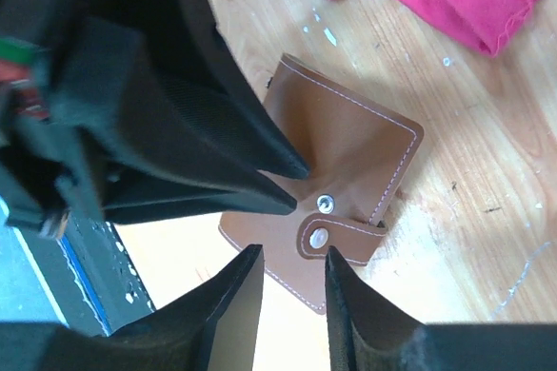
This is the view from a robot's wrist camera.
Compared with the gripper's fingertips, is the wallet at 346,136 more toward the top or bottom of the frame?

The wallet at 346,136 is nearer the top of the frame than the gripper's fingertips.

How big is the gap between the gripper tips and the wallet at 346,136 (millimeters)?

60 millimeters, roughly.

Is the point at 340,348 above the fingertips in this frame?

No.

